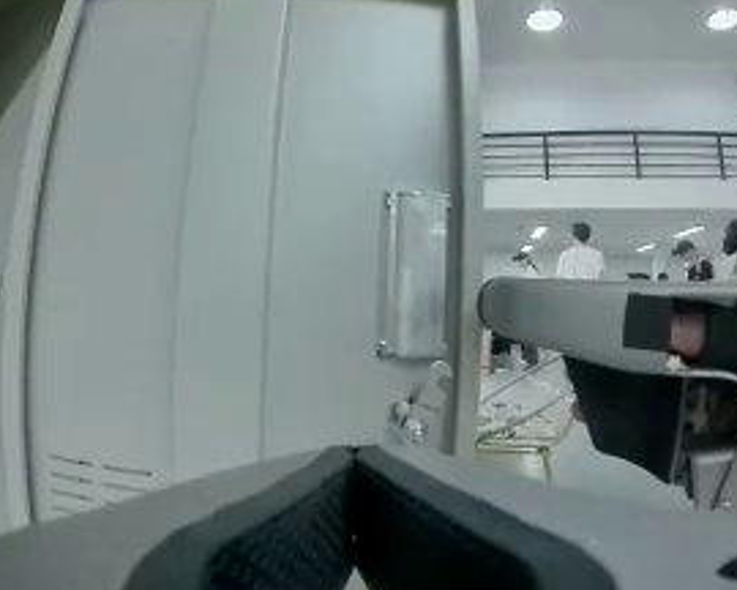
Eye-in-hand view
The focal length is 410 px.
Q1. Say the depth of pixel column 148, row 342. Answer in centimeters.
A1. About 20.5 centimeters

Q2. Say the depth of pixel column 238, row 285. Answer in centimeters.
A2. About 20.3 centimeters

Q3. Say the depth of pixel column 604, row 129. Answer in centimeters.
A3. About 540.4 centimeters

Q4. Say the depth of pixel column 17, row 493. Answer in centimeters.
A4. About 18.1 centimeters

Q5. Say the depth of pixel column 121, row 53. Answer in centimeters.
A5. About 20.3 centimeters

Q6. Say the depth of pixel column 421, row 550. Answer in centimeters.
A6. About 8.0 centimeters

